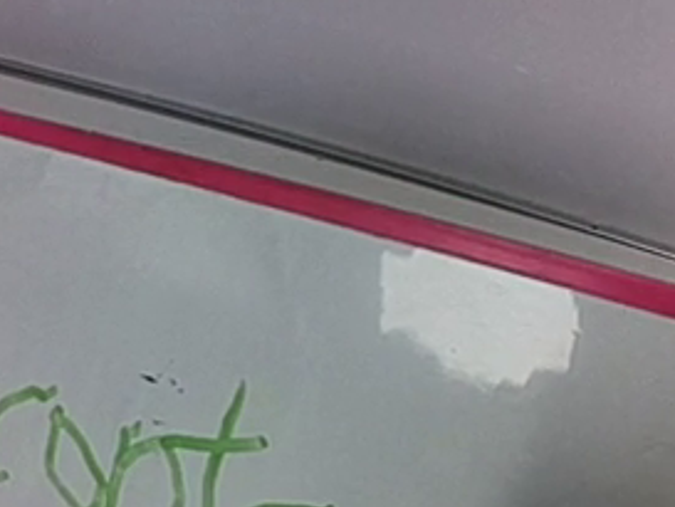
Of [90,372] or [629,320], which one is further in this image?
[90,372]

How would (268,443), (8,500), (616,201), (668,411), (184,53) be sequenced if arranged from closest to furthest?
1. (668,411)
2. (268,443)
3. (8,500)
4. (616,201)
5. (184,53)

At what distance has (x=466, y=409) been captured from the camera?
15.7 centimetres

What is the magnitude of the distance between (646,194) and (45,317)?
1.586ft

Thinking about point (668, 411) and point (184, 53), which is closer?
point (668, 411)

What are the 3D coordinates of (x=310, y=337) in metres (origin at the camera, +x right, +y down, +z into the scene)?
(-0.005, 0.016, 0.166)

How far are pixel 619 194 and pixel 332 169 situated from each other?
0.696ft

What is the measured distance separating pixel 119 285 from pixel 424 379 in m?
0.069

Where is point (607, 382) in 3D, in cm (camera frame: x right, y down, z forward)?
(4.9, 2.3, 14.9)

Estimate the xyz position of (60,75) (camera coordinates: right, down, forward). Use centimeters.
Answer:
(-28.2, -18.1, 82.7)

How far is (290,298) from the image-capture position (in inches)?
6.61

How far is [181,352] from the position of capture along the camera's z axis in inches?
6.90

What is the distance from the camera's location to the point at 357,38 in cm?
62.5

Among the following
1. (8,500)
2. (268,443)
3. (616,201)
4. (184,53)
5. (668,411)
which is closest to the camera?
(668,411)

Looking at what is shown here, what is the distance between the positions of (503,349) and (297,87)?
21.72 inches

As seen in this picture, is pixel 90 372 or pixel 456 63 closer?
pixel 90 372

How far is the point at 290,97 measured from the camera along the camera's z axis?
69.0 cm

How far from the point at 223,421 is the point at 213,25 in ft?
1.867

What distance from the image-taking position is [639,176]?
569mm

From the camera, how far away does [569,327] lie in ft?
0.496

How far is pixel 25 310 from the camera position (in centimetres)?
18.8

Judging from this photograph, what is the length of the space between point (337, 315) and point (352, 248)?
0.013 metres

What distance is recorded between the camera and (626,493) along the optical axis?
0.147 m
